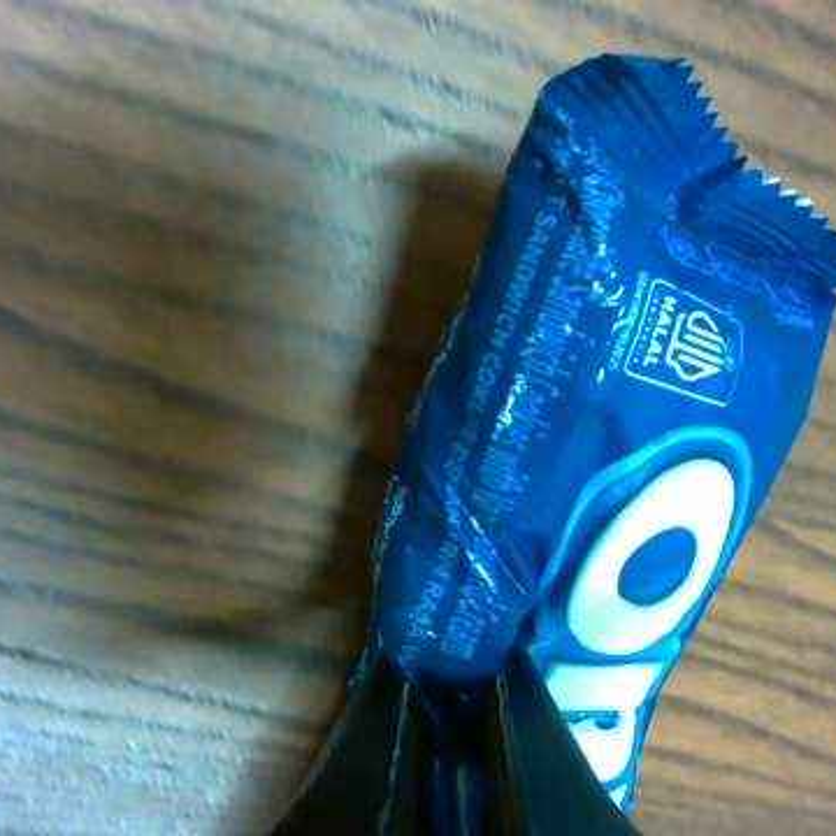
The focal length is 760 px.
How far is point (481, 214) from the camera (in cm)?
10.9
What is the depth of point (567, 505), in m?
0.083
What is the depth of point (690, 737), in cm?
13.7
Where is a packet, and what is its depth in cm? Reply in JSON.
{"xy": [609, 414], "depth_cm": 8.1}
